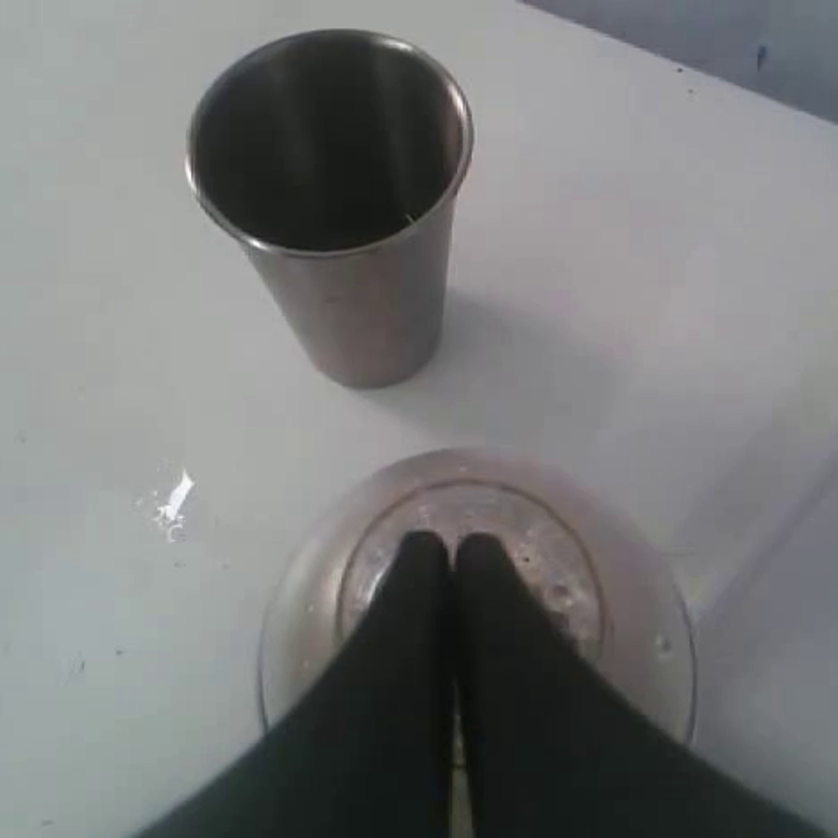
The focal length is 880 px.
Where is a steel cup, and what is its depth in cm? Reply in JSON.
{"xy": [333, 197], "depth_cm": 35.2}
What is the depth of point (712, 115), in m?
0.433
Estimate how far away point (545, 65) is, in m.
0.455
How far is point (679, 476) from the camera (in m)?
0.352
